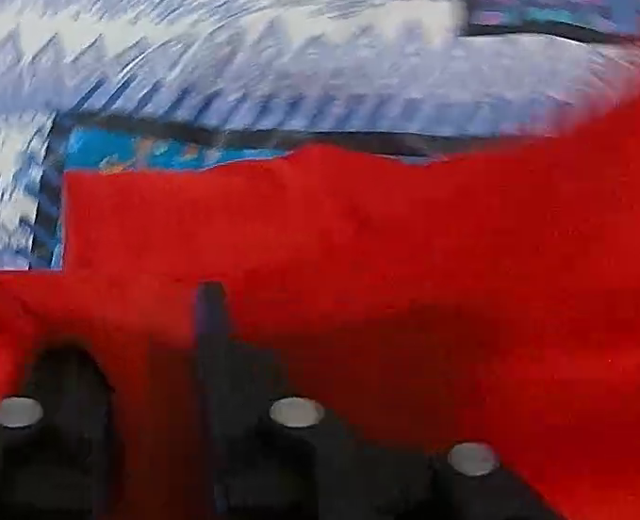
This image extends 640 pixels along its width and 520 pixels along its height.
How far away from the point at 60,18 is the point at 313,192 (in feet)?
0.418

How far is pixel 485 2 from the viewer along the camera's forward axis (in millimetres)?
198

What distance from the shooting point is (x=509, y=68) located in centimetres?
18.5

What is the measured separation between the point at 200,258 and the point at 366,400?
54mm

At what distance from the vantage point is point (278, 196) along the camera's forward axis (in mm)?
153

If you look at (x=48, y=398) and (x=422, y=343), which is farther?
(x=422, y=343)

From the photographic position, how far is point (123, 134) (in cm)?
17.7

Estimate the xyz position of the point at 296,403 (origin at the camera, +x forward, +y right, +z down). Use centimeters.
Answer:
(8.6, -0.3, 2.2)

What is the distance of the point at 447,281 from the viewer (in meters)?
0.147

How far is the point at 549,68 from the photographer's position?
18.3cm

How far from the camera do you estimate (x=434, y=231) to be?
15.2 cm

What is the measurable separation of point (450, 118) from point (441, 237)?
5.3cm

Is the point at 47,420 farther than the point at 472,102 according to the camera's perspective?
No

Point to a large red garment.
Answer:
(531, 257)

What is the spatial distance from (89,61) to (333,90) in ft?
0.289

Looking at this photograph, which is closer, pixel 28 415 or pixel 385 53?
pixel 28 415

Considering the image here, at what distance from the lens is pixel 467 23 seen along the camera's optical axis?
0.635ft

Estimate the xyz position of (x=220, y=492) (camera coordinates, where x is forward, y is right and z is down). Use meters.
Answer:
(0.074, -0.012, 0.032)
